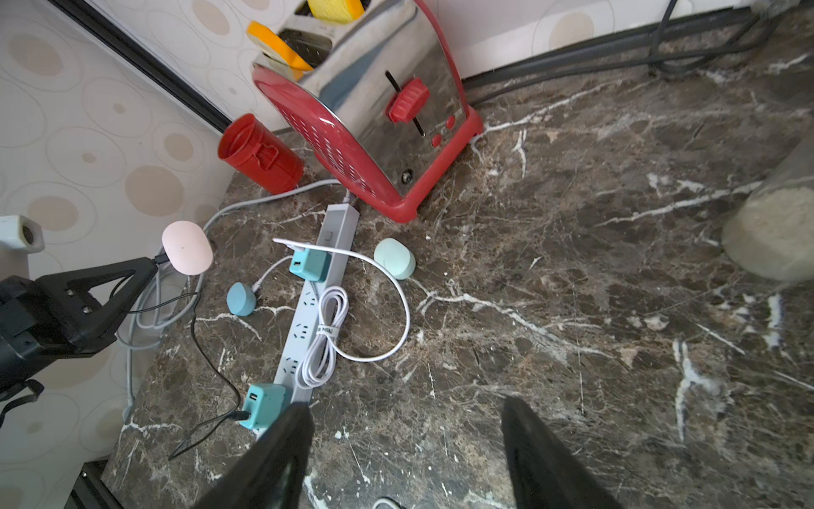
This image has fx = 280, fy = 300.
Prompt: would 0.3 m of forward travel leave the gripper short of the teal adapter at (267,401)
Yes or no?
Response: no

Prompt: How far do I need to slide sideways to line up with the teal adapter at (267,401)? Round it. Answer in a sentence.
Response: Relative to the jaws, the side-to-side position of the teal adapter at (267,401) is 0.16 m left.

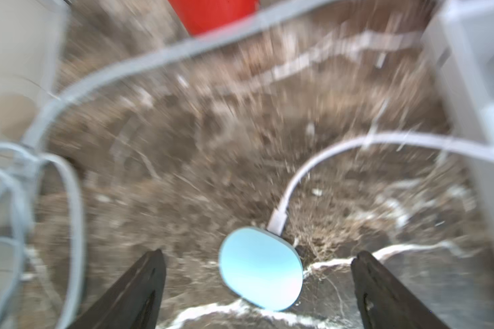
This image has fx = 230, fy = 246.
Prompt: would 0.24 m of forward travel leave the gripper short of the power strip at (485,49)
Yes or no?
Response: no

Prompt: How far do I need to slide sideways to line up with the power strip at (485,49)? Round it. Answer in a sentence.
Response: Relative to the jaws, the side-to-side position of the power strip at (485,49) is 0.15 m right.

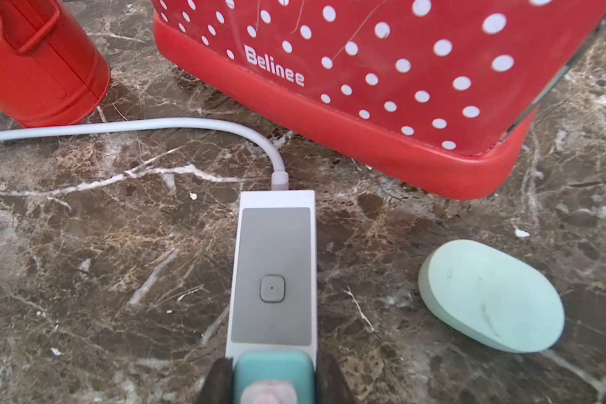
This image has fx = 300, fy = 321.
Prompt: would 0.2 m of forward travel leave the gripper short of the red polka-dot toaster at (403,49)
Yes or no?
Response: no

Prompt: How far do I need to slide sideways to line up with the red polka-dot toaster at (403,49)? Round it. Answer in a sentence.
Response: Relative to the jaws, the side-to-side position of the red polka-dot toaster at (403,49) is 0.05 m right.

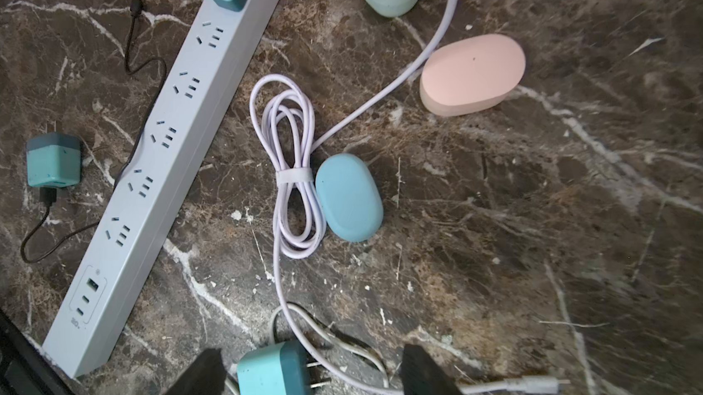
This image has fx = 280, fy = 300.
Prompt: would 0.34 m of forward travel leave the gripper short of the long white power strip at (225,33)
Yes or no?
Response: no

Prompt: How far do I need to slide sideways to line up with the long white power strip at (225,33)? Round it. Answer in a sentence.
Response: Relative to the jaws, the side-to-side position of the long white power strip at (225,33) is 0.07 m left.

